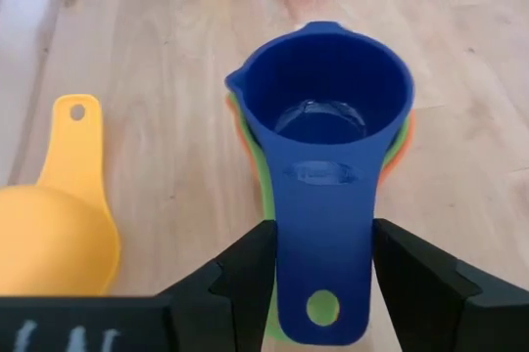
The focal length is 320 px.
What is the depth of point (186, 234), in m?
0.172
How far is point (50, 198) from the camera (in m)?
0.145
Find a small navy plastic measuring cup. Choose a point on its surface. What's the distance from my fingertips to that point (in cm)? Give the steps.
Where the fingertips would meet: pixel (321, 232), depth ≈ 10.9 cm
Small navy plastic measuring cup: pixel (321, 87), depth ≈ 14.3 cm
Ahead = object depth − fingertip depth = 14.3 − 10.9 = 3.4 cm
Right of the fingertips ≈ 0.3 cm
Down from the fingertips ≈ -5.9 cm
Straight-line distance = √(ahead² + right² + down²) = √(3.4² + 0.3² + (-5.9)²) = 6.8 cm
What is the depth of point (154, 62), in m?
0.229
